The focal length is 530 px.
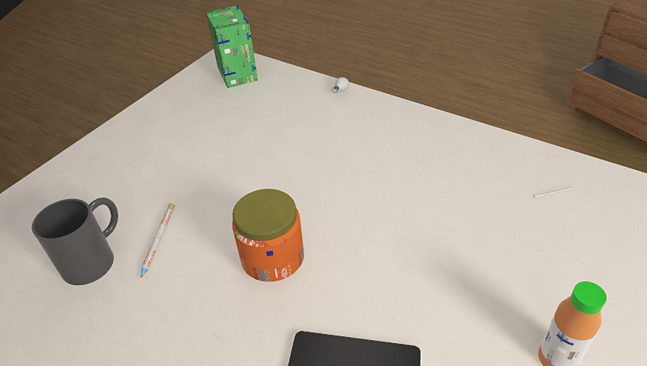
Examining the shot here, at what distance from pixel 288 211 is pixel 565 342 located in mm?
343

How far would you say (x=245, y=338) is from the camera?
25.57 inches

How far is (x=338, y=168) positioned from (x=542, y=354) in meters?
0.409

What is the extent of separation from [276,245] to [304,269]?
8.3cm

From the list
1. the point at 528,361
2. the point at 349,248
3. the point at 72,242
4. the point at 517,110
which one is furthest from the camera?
the point at 517,110

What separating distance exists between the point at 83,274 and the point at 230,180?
25.9 cm

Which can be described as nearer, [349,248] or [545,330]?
[545,330]

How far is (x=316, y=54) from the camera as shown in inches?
112.04

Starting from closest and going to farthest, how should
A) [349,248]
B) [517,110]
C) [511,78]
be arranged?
[349,248] → [517,110] → [511,78]

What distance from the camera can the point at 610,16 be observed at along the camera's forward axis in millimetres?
2045

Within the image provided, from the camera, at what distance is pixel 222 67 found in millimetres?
1032

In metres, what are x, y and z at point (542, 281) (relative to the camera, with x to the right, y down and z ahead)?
(0.283, 0.127, 0.688)

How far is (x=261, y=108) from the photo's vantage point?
99.7 cm

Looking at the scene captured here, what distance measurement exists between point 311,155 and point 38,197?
0.442 meters

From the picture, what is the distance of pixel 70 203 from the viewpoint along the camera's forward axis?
71.0cm

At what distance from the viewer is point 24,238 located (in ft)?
2.587

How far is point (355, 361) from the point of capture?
0.612 m

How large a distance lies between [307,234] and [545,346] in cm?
33.9

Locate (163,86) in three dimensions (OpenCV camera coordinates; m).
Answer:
(-0.320, -0.193, 1.068)

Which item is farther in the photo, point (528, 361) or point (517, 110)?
point (517, 110)

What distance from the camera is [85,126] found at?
247.6 cm

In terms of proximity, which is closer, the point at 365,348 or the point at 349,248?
the point at 365,348

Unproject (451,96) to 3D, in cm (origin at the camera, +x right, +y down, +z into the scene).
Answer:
(60.0, -40.7, 250.6)
